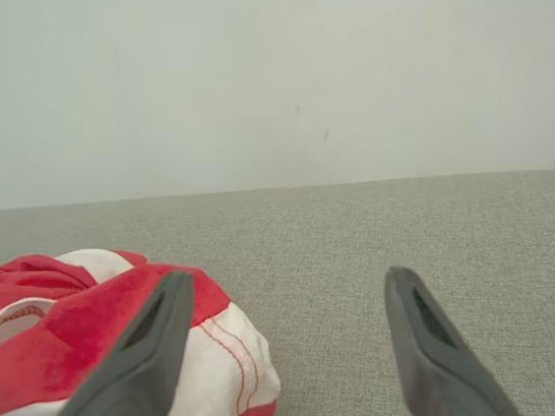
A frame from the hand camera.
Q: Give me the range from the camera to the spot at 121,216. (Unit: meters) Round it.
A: Around 0.48 meters.
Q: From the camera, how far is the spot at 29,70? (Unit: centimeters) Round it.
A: Around 72 centimeters.
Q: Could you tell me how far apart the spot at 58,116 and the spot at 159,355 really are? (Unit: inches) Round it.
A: Around 29 inches.
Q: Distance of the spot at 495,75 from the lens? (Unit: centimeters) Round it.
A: Around 57 centimeters.
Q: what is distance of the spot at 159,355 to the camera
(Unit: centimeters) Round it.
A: Around 8 centimeters.
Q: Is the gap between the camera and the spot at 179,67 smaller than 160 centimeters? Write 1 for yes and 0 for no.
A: 1
